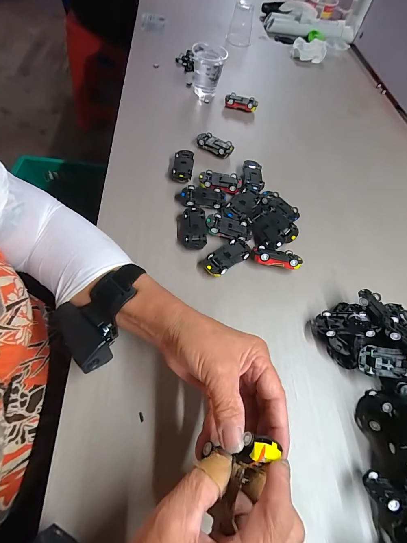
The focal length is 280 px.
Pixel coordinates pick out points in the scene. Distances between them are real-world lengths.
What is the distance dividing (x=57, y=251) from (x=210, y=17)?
30.96 inches

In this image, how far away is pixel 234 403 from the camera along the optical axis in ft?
0.702

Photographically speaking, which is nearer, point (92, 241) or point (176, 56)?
point (92, 241)

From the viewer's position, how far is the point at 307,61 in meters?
0.660

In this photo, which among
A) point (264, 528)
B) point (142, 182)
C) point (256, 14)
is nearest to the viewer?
point (264, 528)

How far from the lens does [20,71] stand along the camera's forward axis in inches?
61.55

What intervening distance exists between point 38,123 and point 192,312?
70.92 inches

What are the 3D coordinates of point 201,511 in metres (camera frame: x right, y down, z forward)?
(-0.001, 0.144, 0.178)

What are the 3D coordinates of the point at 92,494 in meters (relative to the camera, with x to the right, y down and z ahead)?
(-0.099, 0.198, 0.263)

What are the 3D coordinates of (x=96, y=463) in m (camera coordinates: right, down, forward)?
(-0.100, 0.180, 0.274)

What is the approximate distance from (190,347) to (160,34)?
2.425 ft

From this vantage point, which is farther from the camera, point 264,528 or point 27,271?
point 27,271

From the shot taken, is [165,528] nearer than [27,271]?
Yes

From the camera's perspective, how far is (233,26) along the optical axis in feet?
2.174

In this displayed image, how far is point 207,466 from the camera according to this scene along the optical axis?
196 mm

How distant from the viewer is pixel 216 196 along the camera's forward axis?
0.396 meters

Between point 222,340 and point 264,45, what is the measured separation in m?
0.787

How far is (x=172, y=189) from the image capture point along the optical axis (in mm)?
416

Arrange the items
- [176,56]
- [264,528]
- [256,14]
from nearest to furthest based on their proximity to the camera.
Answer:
[264,528]
[176,56]
[256,14]

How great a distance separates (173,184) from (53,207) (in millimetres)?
176

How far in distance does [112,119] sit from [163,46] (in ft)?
3.039

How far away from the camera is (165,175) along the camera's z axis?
429 mm

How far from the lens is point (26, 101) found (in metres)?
1.517
